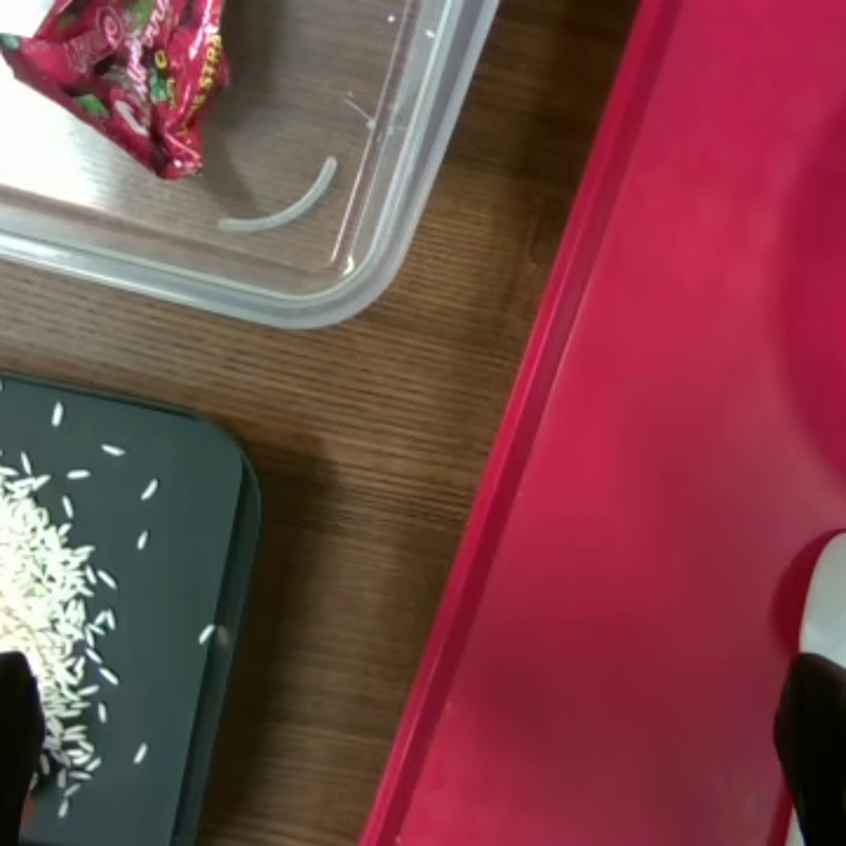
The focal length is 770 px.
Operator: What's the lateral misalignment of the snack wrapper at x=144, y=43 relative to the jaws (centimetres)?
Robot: left 6.3
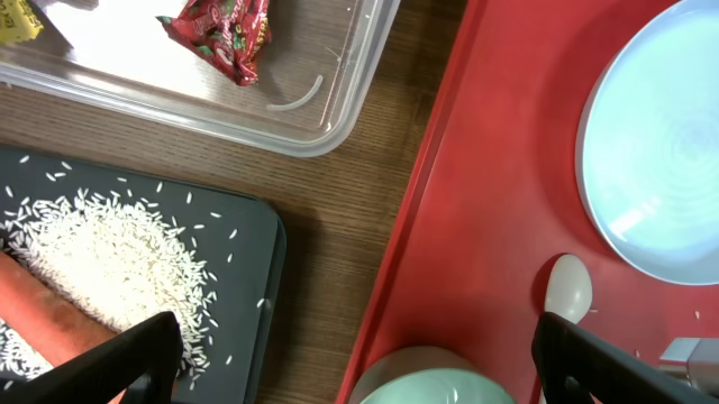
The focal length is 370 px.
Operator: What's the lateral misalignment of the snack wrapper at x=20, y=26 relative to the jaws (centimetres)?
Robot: left 17.9
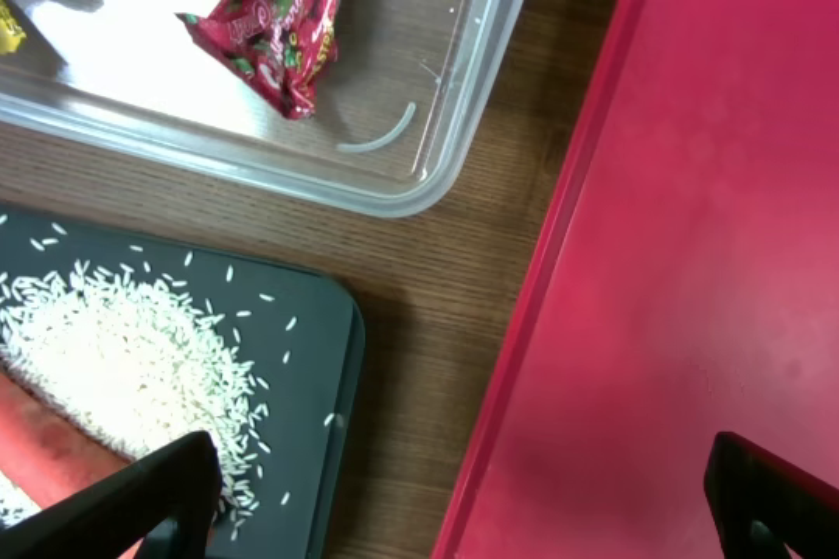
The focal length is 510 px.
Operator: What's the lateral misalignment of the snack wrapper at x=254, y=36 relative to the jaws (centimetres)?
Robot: left 7.7
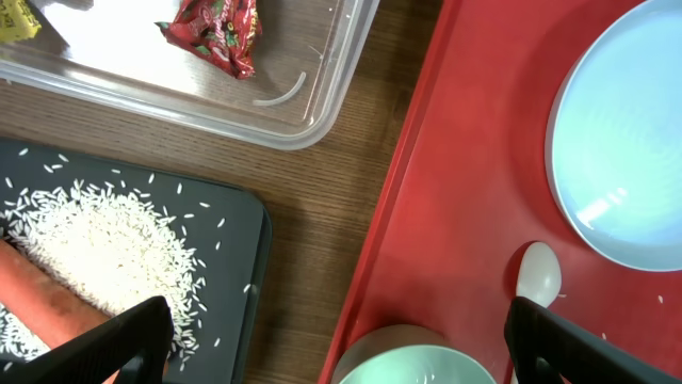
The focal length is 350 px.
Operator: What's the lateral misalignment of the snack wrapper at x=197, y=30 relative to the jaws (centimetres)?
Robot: left 7.6
